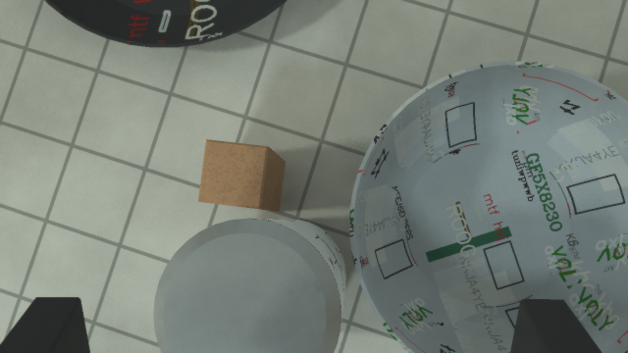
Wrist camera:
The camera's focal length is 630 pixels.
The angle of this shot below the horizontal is 85 deg.
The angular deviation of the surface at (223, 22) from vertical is 48 deg.
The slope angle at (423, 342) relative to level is 72 deg.
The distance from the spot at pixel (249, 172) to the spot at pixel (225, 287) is 8.0 cm.
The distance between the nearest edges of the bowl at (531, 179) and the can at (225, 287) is 0.5 cm.
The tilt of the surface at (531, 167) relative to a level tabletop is 0 deg.
